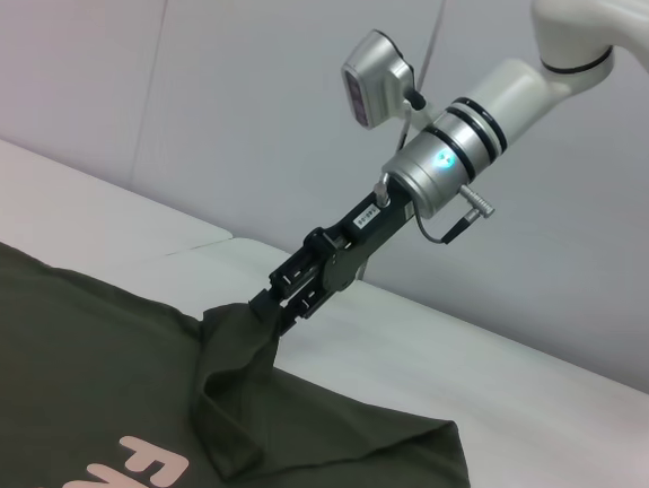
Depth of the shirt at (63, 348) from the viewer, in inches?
Approximately 19.7 in.
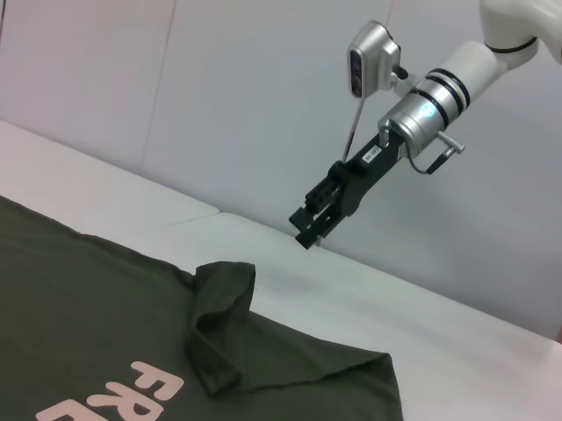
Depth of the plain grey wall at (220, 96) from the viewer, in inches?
Approximately 34.7 in.
